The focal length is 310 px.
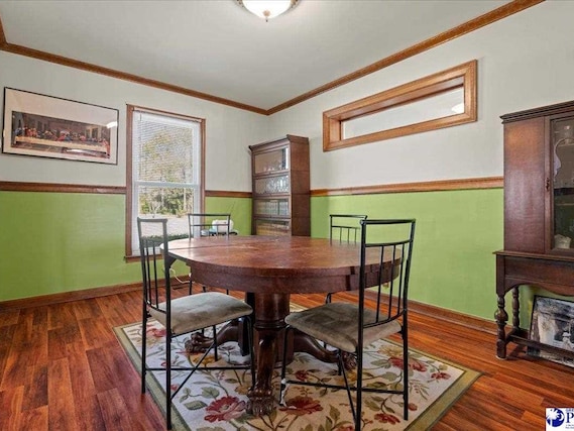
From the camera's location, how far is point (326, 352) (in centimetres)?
195

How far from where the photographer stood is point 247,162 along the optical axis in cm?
469

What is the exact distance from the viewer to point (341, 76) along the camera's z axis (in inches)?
142

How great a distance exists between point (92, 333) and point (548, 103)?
3.77 m

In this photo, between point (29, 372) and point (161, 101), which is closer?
point (29, 372)

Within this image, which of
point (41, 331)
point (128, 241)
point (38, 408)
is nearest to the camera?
point (38, 408)

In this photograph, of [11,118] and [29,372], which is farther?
[11,118]

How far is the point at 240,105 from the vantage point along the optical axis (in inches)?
180

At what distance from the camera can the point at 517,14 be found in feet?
7.64

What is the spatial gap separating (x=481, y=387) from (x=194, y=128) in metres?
3.98

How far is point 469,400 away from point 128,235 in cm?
353

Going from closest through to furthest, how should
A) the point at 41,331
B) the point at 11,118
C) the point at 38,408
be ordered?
the point at 38,408
the point at 41,331
the point at 11,118

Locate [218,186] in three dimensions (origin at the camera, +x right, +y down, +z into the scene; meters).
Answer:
(-0.95, -0.41, 4.39)

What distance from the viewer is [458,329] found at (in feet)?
8.27

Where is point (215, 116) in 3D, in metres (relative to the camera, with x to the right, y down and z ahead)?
(-0.99, -1.36, 4.34)

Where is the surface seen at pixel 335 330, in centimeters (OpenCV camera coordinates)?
(22, 51, 140)

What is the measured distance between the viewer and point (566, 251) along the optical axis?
186cm

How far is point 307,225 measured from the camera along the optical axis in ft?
13.4

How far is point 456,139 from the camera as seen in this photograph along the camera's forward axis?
8.82 feet

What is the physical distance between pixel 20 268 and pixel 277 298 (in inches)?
113

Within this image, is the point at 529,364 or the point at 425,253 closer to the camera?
the point at 529,364

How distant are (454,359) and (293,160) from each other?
2719mm

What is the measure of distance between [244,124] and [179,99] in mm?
994
